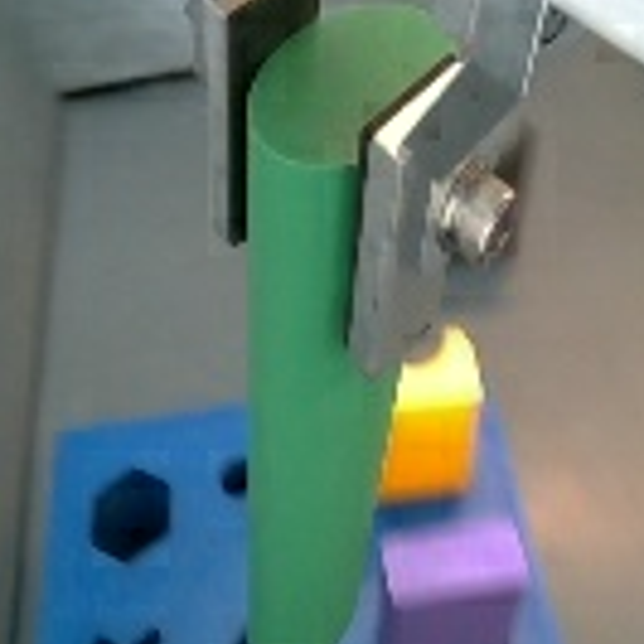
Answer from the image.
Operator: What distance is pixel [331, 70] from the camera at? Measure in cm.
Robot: about 13.6 centimeters
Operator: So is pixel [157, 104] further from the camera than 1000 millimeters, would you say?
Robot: no
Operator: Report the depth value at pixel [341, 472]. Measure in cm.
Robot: about 17.1 centimeters
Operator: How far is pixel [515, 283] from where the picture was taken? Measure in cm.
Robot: about 52.2 centimeters
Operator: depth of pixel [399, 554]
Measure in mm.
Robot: about 290 millimeters
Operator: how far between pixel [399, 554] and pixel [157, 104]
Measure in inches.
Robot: about 17.8 inches
